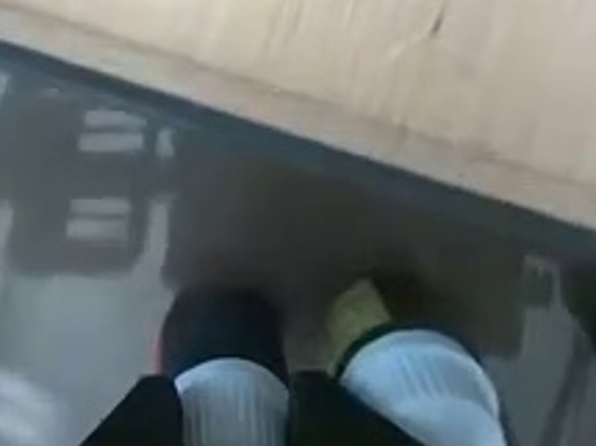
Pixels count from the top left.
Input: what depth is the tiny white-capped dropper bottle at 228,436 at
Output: 0.098 m
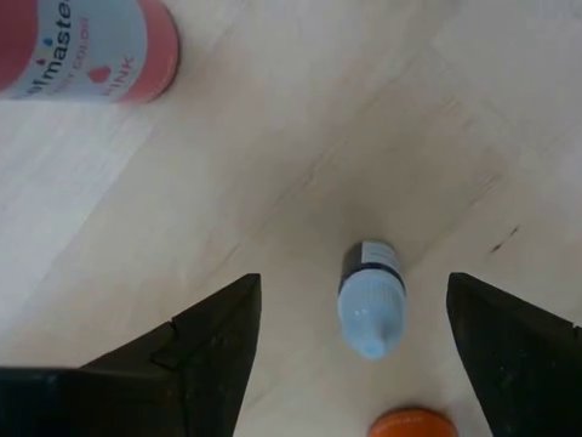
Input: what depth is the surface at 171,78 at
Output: 0.124 m
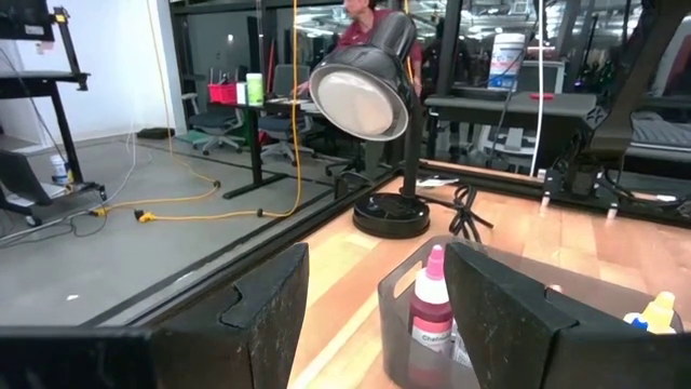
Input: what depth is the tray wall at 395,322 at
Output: 0.262 m
